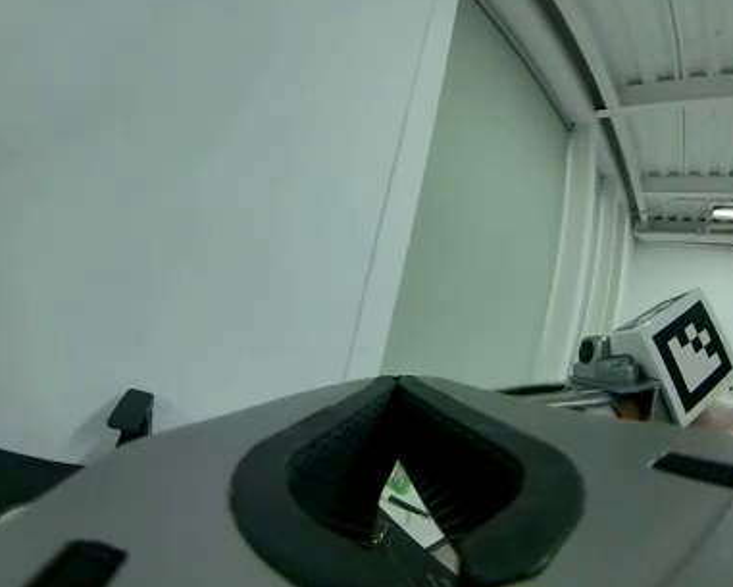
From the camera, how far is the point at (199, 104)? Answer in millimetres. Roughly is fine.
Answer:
375 mm
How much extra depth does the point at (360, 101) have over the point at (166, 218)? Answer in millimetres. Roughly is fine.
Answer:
133 mm
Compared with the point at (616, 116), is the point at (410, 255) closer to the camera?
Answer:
Yes
